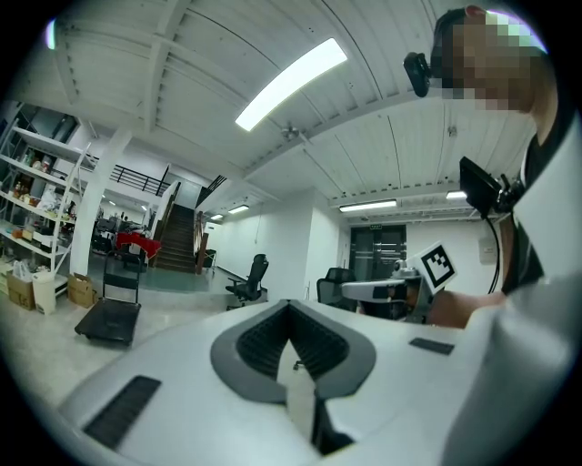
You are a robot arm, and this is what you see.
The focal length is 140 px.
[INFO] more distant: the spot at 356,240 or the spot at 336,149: The spot at 356,240.
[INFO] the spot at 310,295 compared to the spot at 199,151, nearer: The spot at 199,151.
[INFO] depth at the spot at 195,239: 471cm.
